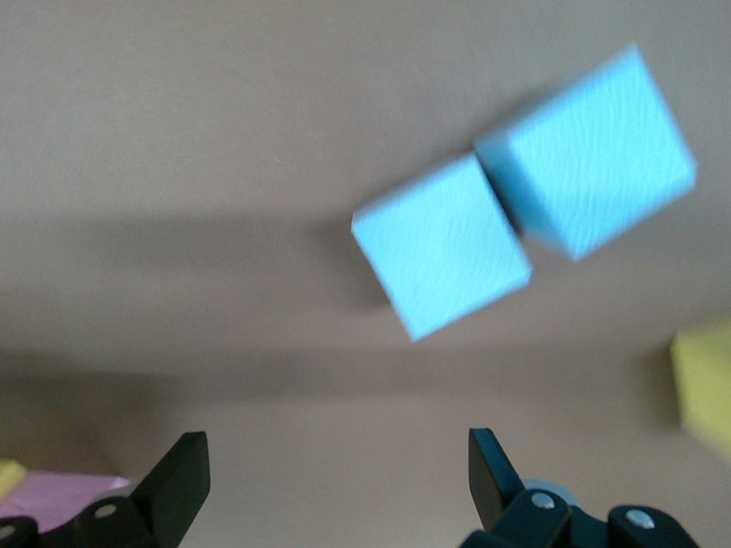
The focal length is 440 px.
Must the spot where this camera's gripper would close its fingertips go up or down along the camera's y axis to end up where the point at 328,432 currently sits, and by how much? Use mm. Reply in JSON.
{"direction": "down", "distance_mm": 38}

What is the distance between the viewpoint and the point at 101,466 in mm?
279

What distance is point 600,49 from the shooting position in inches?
8.85

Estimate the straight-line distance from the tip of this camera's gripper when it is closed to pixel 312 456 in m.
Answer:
0.132

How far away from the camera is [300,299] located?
25.6cm

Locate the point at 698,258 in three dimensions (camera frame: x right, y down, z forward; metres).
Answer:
(0.189, -0.010, 0.250)

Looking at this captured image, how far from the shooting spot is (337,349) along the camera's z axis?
0.865ft

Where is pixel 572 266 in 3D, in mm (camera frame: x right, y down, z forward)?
(117, -5, 252)

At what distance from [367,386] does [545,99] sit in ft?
0.621

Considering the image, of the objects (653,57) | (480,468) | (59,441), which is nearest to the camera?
(480,468)

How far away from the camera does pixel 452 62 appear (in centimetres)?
22.6

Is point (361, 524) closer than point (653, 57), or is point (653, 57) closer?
point (653, 57)

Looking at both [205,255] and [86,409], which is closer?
[205,255]

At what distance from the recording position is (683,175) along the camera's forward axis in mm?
183

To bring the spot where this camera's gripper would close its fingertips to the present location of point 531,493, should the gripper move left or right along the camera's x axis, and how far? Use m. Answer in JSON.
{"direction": "right", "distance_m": 0.051}

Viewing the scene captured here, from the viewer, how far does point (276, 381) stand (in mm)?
268

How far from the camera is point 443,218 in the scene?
187mm

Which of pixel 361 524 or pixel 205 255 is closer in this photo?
pixel 205 255

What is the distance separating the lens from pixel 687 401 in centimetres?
26.7

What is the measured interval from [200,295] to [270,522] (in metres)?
0.162

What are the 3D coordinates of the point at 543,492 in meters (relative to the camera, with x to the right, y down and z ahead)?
(0.042, 0.052, 0.105)

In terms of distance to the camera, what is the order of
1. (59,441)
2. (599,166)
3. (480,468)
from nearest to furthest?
1. (480,468)
2. (599,166)
3. (59,441)

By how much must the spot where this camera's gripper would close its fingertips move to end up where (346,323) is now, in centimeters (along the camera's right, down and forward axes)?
(-0.2, -3.2, 9.6)

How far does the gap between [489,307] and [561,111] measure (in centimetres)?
11.7

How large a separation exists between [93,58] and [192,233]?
99mm

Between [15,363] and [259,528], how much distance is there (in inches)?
7.23

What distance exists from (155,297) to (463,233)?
178 mm
